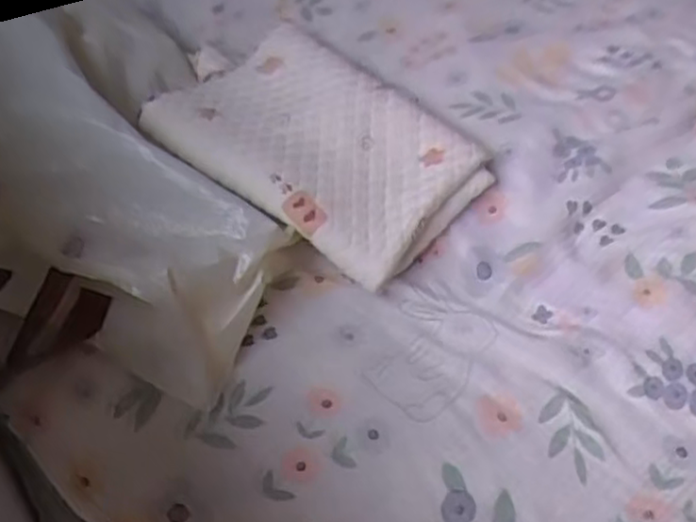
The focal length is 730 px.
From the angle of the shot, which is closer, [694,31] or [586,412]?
[586,412]

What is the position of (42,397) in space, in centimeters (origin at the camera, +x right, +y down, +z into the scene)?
(-24.6, 11.0, 59.0)

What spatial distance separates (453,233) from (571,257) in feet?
0.36

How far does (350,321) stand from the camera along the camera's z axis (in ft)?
2.08

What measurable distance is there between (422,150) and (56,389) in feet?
1.27

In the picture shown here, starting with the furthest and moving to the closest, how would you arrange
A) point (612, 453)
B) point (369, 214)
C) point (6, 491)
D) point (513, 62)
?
point (513, 62) → point (369, 214) → point (612, 453) → point (6, 491)

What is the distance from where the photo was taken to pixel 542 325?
638 mm

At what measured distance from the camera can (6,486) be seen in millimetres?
524

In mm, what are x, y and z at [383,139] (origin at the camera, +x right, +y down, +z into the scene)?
(34, -117, 705)

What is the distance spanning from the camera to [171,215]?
61.1 centimetres

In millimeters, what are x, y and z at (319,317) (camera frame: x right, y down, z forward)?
(-25, 49, 636)

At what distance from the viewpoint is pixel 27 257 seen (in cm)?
62.3

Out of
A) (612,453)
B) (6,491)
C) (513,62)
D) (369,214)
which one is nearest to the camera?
(6,491)

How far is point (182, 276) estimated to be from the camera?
0.55 metres

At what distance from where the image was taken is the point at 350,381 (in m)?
0.60

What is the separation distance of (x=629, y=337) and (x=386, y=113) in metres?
0.31

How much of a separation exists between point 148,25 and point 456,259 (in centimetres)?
39.5

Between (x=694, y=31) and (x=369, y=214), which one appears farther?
(x=694, y=31)

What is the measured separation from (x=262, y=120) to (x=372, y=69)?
0.16m

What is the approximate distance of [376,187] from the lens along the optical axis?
677 mm

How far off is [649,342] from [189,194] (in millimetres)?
408

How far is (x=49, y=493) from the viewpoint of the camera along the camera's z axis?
21.70 inches

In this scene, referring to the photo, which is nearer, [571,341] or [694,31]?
[571,341]
